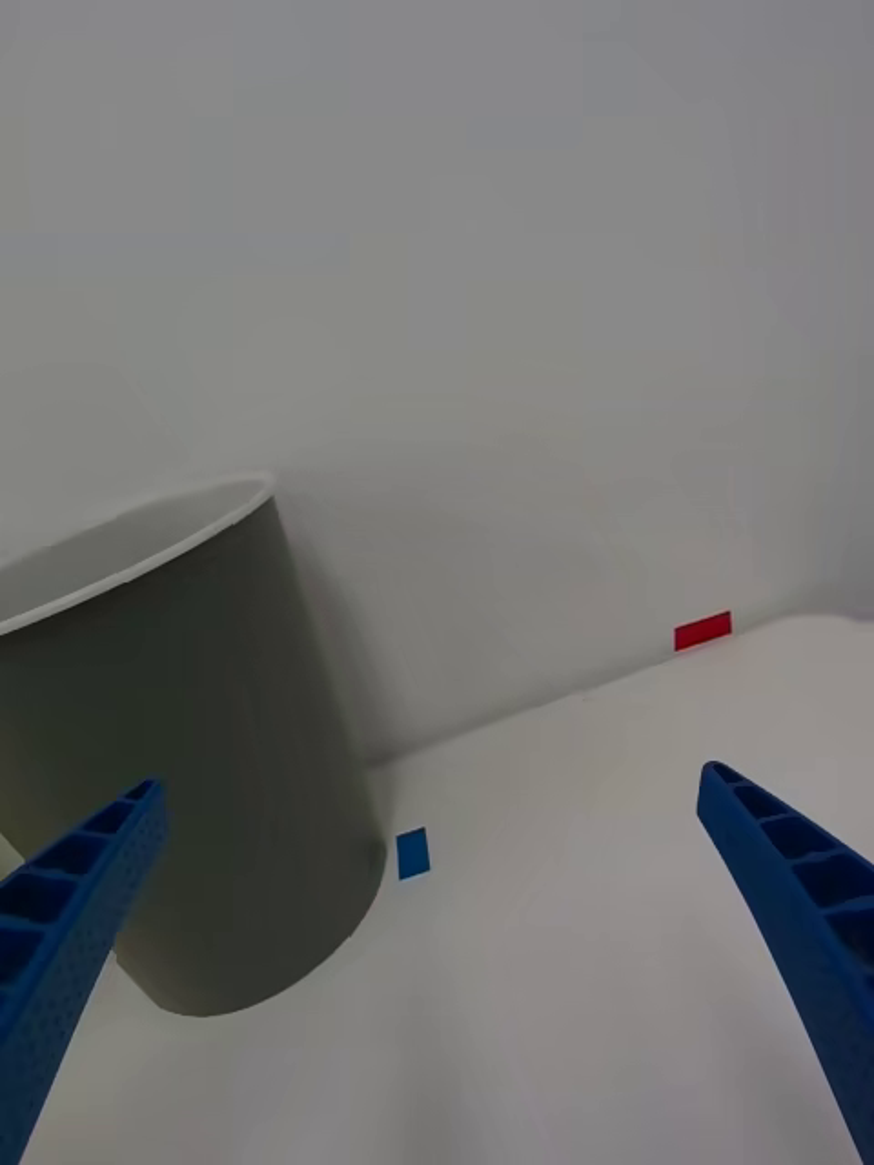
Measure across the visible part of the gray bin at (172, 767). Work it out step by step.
True span ≈ 28.2 cm
Edge pixels: (91, 527), (250, 1005)
Span in the image = √((250 − 91)² + (1005 − 527)²) = 504 px
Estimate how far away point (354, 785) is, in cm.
39.2
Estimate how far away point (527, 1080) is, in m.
0.280
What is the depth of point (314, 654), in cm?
36.6
